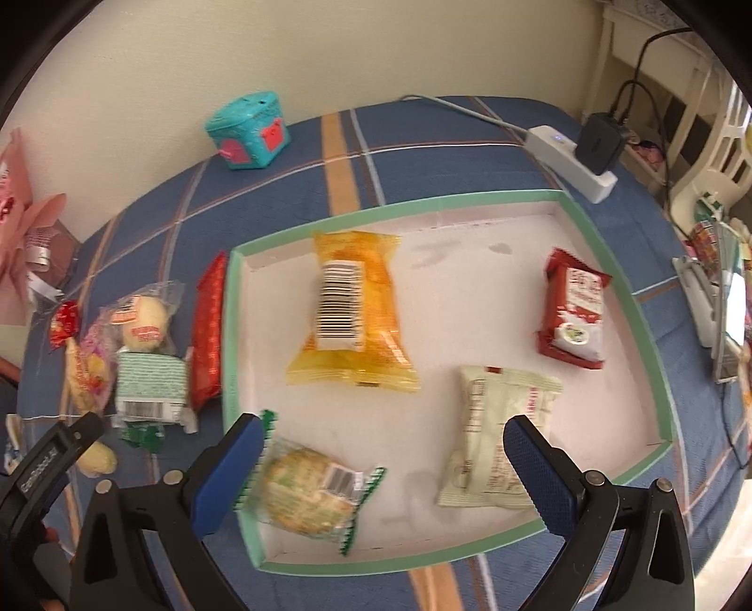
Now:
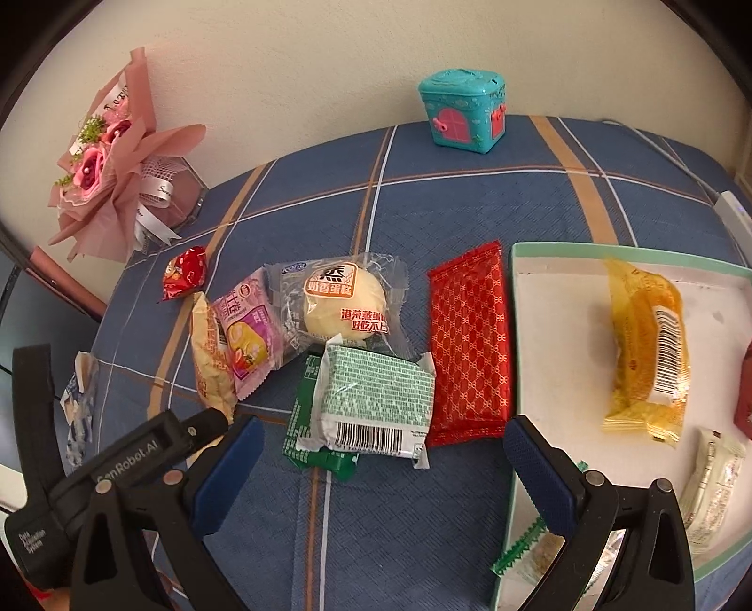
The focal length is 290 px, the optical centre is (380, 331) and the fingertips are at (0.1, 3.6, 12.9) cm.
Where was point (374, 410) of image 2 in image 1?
[144, 391]
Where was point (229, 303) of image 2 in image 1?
[87, 341]
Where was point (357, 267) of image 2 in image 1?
[142, 296]
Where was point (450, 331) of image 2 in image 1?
[202, 327]
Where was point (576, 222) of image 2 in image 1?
[319, 207]
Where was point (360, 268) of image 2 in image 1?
[144, 296]
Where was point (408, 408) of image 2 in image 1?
[165, 387]
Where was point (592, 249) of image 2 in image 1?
[304, 229]
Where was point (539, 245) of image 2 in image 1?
[258, 241]
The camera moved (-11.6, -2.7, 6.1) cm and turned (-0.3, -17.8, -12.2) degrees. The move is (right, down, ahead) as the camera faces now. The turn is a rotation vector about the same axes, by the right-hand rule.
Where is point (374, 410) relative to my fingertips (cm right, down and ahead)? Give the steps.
In image 1: (144, 391)
Lens distortion: too large to triangulate
Estimated depth ≈ 13.5 cm
Right of the camera = (x - centre x) × depth / focal length = (374 - 380) × 13.5 / 290 = -0.3 cm
Down from the camera = (y - centre y) × depth / focal length = (410 - 331) × 13.5 / 290 = 3.7 cm
Offset = (right, down, depth) - fingertips = (-0.3, 3.7, 13.5) - (0.1, 3.6, 12.9) = (-0.4, 0.1, 0.6) cm
Would the fingertips close on that exact spot? maybe
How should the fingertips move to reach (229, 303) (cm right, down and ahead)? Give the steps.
In image 1: (87, 341)
Lens distortion: too large to triangulate
Estimated depth ≈ 21.7 cm
Right of the camera ≈ -12.6 cm
Down from the camera ≈ -2.3 cm
Offset = (right, down, depth) - fingertips = (-12.6, -2.3, 21.7) - (0.1, 3.6, 12.9) = (-12.7, -5.9, 8.8) cm
Would the fingertips close on that exact spot? no
